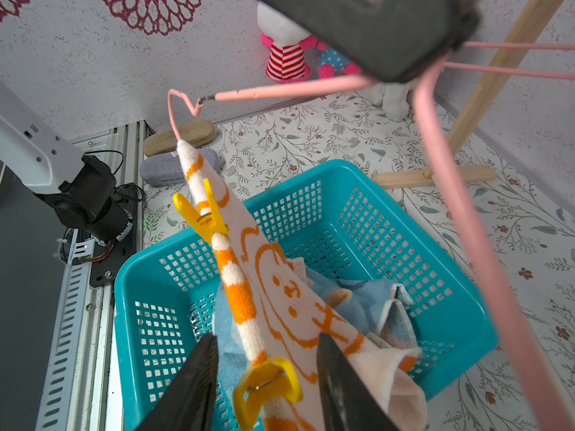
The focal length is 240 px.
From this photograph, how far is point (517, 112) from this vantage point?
0.51m

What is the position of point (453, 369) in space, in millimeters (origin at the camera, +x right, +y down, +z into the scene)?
(147, 129, 233)

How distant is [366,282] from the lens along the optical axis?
362mm

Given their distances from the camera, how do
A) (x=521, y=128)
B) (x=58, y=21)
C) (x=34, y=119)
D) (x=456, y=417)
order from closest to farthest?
(x=34, y=119), (x=456, y=417), (x=58, y=21), (x=521, y=128)

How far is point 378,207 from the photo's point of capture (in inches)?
13.38

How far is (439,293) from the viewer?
0.30 m

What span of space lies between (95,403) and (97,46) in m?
0.60

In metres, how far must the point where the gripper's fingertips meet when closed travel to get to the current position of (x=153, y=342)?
0.25

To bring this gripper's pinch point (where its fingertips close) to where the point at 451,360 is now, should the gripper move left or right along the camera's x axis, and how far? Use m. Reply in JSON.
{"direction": "right", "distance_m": 0.157}

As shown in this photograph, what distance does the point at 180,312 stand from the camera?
34.8cm

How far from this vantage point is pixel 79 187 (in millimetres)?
306

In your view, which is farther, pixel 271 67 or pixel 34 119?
pixel 271 67

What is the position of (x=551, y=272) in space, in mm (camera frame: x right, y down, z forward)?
(386, 77, 393)

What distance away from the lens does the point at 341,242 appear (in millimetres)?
416

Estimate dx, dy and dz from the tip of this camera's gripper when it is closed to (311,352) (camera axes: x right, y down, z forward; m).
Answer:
(0.024, 0.039, 0.074)

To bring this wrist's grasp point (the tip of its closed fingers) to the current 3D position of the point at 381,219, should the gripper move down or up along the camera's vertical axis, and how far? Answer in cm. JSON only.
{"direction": "up", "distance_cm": 4.4}

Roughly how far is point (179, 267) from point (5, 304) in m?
0.32

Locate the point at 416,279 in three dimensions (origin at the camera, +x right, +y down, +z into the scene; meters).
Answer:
(0.159, 0.075, 0.320)

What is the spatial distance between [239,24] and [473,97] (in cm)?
47.9

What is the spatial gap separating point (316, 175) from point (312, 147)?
0.20 metres

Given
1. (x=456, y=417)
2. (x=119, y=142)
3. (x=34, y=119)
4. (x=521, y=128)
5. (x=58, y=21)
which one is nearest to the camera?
(x=34, y=119)

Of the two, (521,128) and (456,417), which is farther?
(521,128)

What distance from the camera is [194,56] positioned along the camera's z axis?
54.5 centimetres

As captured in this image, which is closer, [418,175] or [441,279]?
[441,279]

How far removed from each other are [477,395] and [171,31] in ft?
2.51

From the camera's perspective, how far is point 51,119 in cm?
52.8

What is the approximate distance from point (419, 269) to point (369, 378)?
0.17 m
